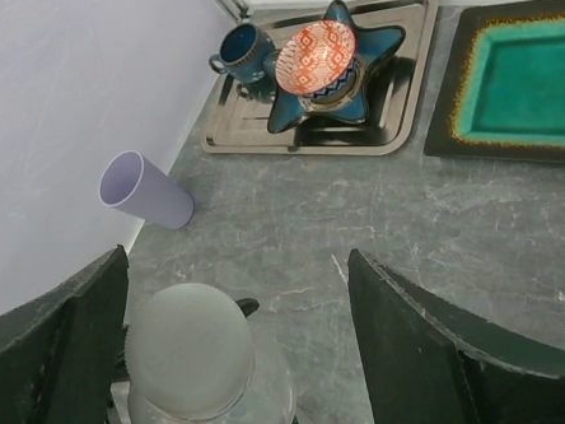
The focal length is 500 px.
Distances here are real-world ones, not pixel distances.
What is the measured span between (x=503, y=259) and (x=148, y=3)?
2.146 ft

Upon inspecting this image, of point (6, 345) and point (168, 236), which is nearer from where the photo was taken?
point (6, 345)

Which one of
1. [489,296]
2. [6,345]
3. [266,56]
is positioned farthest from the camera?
[266,56]

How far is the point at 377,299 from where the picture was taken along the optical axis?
11.8 cm

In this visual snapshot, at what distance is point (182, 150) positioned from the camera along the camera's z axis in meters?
0.833

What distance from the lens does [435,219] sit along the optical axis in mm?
567

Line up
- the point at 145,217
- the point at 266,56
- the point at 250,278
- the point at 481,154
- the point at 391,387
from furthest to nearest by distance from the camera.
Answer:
the point at 266,56, the point at 145,217, the point at 250,278, the point at 481,154, the point at 391,387

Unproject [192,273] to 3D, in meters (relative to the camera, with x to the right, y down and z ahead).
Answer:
(-0.130, 0.088, 0.716)

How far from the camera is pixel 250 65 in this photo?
0.760 meters

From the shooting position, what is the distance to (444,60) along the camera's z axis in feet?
2.095

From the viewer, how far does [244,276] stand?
667 millimetres

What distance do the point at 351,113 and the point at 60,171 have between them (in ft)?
1.489

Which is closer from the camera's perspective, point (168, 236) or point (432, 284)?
point (432, 284)

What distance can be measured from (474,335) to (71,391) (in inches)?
3.01

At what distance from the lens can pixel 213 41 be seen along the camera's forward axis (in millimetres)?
920

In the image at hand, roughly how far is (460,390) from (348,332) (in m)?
0.505

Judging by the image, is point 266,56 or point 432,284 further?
point 266,56

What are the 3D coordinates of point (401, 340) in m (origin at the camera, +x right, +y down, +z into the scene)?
(0.024, 0.026, 0.102)

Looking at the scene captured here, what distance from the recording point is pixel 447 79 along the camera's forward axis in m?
0.600

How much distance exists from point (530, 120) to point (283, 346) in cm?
37.2

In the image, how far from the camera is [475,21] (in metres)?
0.613

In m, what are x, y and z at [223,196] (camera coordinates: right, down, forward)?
(-0.089, -0.023, 0.744)

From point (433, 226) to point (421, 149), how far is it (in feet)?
0.326
